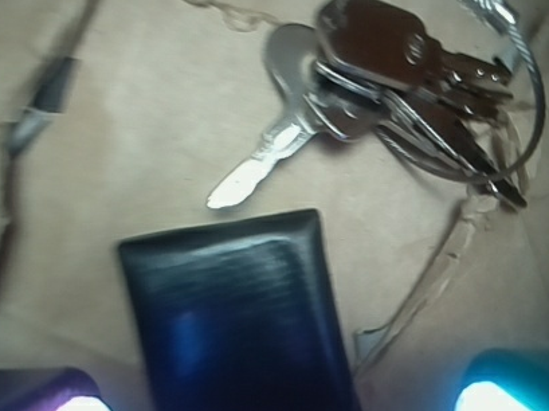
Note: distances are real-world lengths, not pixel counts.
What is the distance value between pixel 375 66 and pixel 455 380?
0.258 ft

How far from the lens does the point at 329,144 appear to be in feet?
0.362

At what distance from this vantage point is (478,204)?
11.0cm

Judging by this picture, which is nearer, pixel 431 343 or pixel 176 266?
pixel 176 266

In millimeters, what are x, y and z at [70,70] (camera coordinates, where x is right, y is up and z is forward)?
(-49, 33, 106)

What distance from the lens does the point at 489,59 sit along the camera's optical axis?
0.112 m

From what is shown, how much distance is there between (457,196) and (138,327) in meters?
0.081

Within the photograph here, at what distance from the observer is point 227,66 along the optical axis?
0.358 feet

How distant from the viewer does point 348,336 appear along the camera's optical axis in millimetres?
108

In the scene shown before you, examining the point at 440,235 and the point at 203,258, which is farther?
the point at 440,235

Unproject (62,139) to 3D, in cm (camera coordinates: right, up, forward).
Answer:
(-5.1, 1.6, 10.6)

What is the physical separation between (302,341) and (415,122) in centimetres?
5.8

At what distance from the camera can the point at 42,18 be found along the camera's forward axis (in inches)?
4.11

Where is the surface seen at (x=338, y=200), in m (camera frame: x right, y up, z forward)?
(0.016, 0.001, 0.110)

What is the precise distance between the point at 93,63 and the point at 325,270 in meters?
0.074

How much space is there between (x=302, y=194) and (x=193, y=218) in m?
0.027

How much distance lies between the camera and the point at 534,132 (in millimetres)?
108

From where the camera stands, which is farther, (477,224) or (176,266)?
(477,224)

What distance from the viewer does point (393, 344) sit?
0.353ft

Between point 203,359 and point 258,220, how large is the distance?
0.030 metres

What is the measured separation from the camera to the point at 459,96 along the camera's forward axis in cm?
10.8
